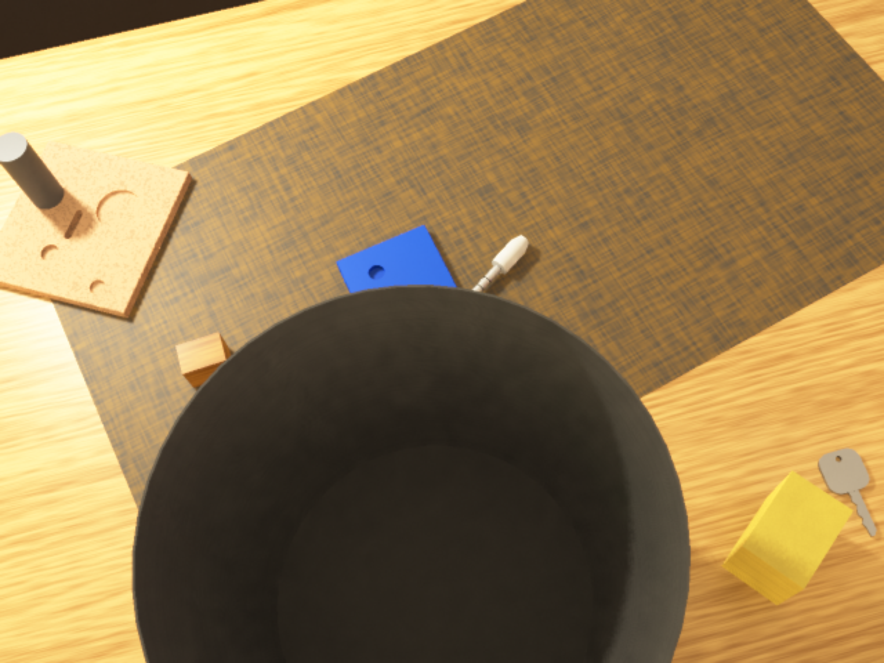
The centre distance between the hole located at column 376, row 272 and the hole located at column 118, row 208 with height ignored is 20.1 centimetres.
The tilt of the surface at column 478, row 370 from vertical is 8°.
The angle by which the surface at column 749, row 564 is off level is 90°.
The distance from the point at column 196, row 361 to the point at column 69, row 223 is 16.4 centimetres.
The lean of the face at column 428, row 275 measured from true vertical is 90°.
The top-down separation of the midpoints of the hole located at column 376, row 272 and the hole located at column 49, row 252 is 23.8 centimetres.
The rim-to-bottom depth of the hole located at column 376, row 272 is 0.5 centimetres.
